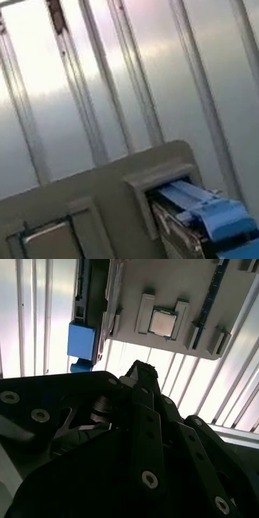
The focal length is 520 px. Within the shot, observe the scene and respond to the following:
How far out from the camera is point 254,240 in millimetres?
190

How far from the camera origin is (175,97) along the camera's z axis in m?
0.349

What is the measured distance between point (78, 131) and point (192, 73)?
8.6cm

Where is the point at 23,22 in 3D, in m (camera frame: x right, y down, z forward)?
(-0.071, -0.071, 0.340)

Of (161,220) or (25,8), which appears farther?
(25,8)

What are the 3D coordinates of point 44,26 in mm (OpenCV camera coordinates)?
(-57, -69, 341)

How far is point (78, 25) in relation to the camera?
343 millimetres

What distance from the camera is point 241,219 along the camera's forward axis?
183mm

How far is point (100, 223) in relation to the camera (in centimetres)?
32.4

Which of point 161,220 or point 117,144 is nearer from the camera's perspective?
point 161,220

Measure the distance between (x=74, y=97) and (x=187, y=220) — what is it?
156mm

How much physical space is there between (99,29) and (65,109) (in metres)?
0.058

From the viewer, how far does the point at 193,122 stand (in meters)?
0.350

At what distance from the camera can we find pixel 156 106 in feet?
1.140

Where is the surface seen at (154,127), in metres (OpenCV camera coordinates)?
(0.017, -0.001, 0.349)

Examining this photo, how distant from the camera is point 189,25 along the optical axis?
353mm

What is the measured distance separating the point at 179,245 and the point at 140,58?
147 millimetres

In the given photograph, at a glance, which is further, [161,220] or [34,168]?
[34,168]

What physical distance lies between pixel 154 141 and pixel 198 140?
0.098 feet

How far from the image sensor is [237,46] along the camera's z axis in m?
0.355

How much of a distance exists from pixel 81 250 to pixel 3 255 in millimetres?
50
